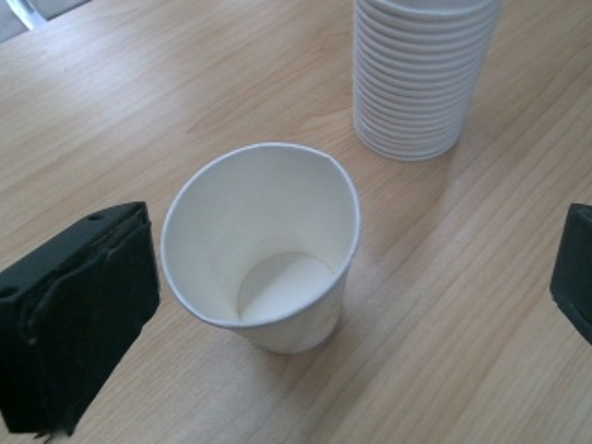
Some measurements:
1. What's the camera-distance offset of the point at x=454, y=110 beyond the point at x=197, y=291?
5.9 cm behind.
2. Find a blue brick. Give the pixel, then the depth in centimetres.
This photo doesn't show any blue brick.
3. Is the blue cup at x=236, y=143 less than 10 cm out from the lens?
I'd need a view that shows the blue cup, and this one doesn't.
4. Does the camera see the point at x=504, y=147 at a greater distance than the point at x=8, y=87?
No.
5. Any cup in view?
Yes.
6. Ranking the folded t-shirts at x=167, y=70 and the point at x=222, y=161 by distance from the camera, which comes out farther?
I can't find the folded t-shirts in this picture.
